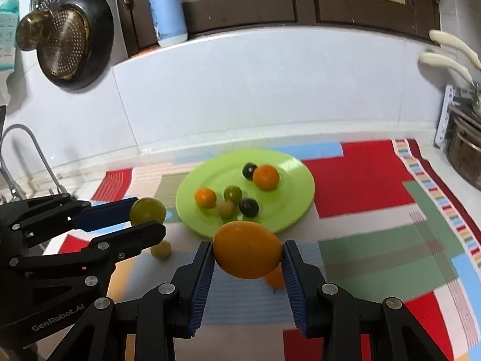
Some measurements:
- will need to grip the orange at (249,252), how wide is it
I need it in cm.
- About 3.5 centimeters.
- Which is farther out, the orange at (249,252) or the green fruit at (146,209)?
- The green fruit.
